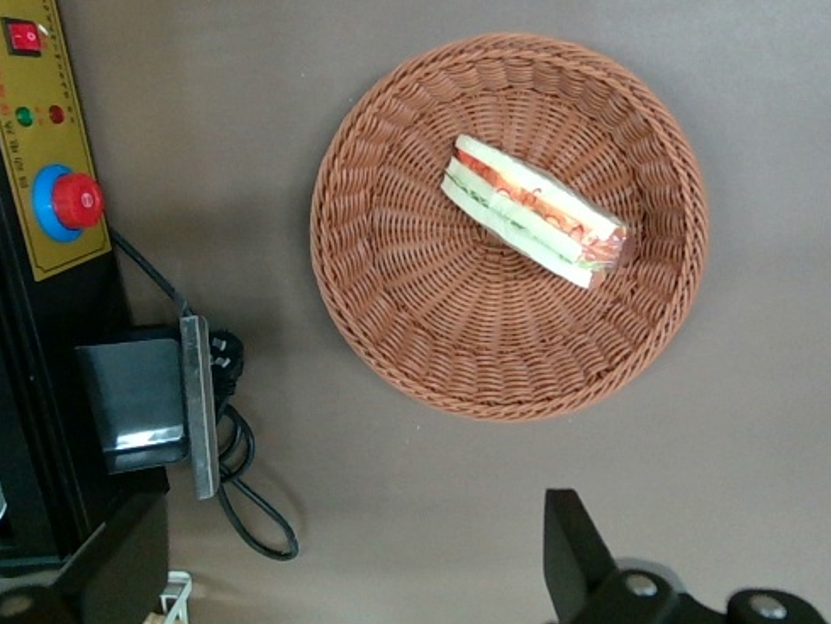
Looking at the picture, what's the actual width of the basket (inches)? Leave out the unit.
11.4
Which of the basket and the sandwich is the camera farther from?
basket
